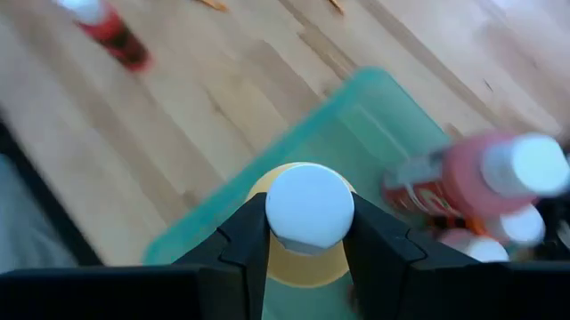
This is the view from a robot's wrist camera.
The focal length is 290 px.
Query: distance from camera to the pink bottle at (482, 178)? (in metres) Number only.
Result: 0.153
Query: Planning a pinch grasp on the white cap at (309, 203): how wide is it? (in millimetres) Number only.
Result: 27
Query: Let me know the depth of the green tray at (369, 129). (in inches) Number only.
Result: 12.1
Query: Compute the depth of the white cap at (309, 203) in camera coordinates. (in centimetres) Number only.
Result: 8.8
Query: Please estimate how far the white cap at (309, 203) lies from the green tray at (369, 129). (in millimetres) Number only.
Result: 237
